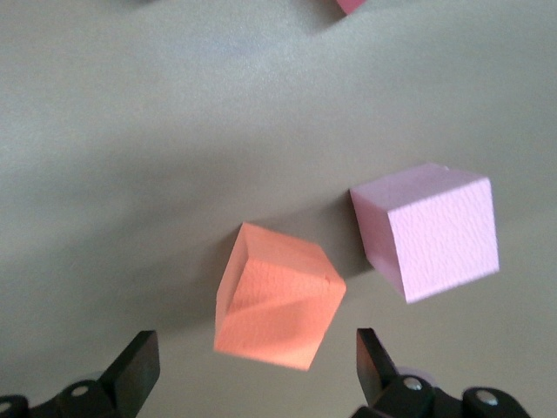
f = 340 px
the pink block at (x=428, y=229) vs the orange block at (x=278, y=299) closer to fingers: orange block
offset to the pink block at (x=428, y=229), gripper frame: right: 0.092 m, up: 0.047 m, forward: 0.024 m
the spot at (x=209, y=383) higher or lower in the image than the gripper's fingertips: lower
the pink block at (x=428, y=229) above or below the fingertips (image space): above
